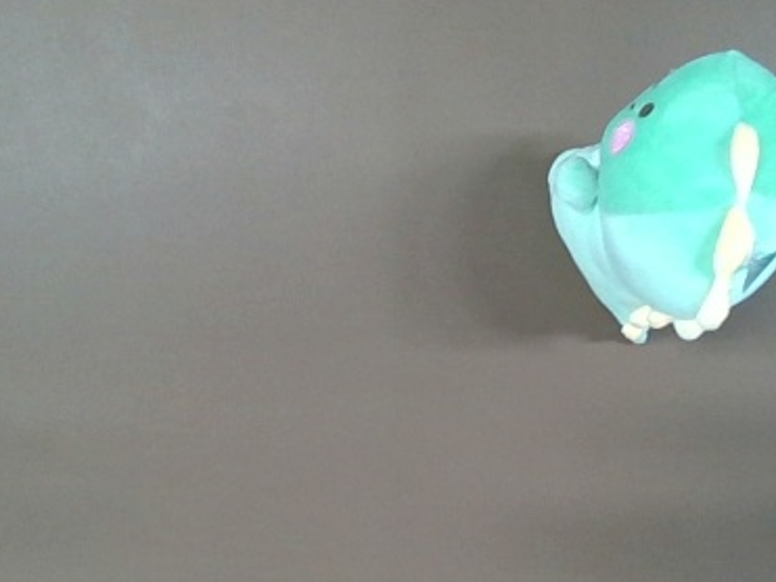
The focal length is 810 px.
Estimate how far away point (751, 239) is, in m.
0.366
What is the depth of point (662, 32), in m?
0.525
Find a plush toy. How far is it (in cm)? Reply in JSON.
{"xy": [678, 212], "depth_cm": 37.7}
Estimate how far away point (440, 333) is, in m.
0.570
